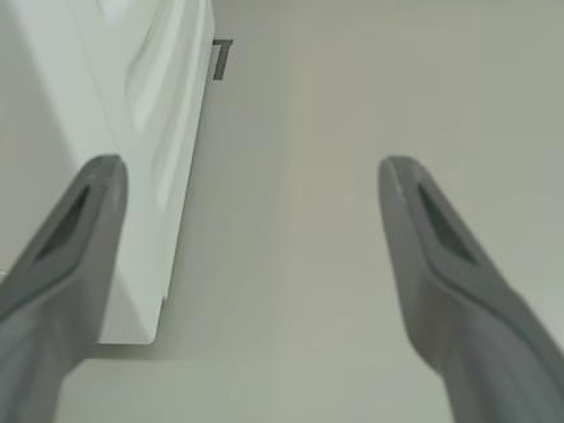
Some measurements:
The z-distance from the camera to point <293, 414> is 0.511 m.
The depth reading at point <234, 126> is 0.739 m.
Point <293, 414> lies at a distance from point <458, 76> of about 0.460 m.
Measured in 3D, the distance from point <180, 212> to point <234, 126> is 0.164 m.
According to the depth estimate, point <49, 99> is 0.319 m from the camera.
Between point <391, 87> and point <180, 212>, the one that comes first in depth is point <180, 212>.
